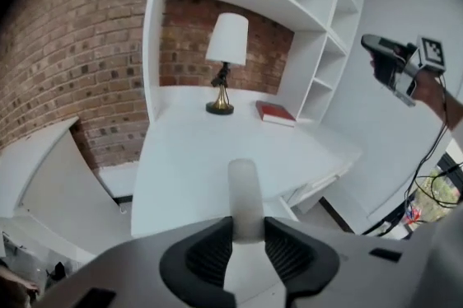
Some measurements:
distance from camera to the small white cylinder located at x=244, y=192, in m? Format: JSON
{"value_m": 0.118}

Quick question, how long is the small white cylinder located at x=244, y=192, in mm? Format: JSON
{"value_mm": 84}

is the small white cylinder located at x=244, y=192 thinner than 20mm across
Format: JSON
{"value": false}

